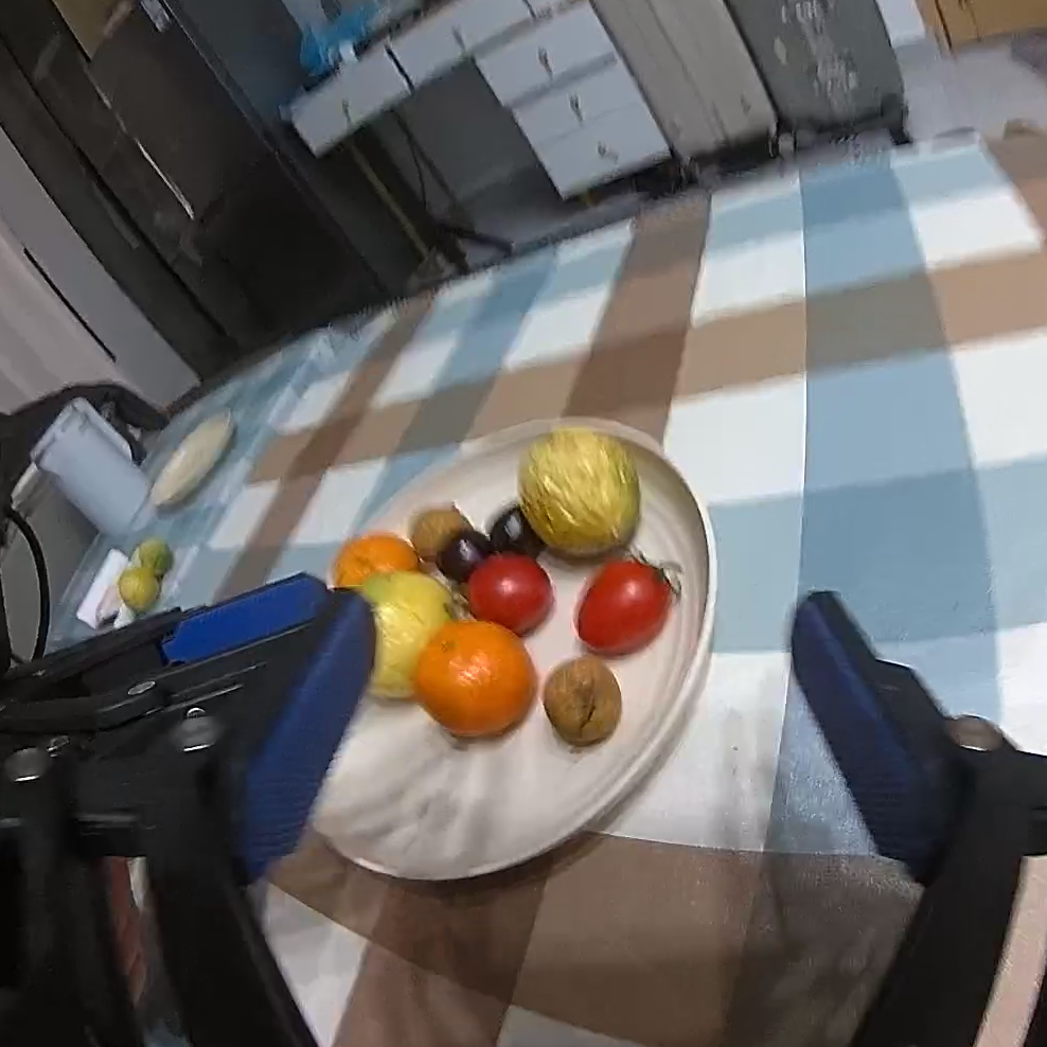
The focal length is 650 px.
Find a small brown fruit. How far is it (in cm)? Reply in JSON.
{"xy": [585, 705], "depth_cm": 19.5}
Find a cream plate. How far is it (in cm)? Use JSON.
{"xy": [202, 446], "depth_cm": 94.5}
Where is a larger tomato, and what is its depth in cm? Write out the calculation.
Pixel: (626, 600)
Edge pixels: (584, 591), (663, 624)
Span in the image = √((663 − 584)² + (624 − 591)²) = 86 px
True span ≈ 3.0 cm
Distance = focal length × true span ÷ span in the image = 650 × 3.0 ÷ 86 = 22.7 cm
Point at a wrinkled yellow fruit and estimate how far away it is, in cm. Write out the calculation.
Pixel: (580, 490)
Edge pixels: (579, 427), (579, 556)
Span in the image = 556 − 427 = 129 px
True span ≈ 5.0 cm
Distance = focal length × true span ÷ span in the image = 650 × 5.0 ÷ 129 = 25.2 cm
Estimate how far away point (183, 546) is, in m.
0.76
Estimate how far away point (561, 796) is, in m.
0.19
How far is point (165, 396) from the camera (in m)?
2.91
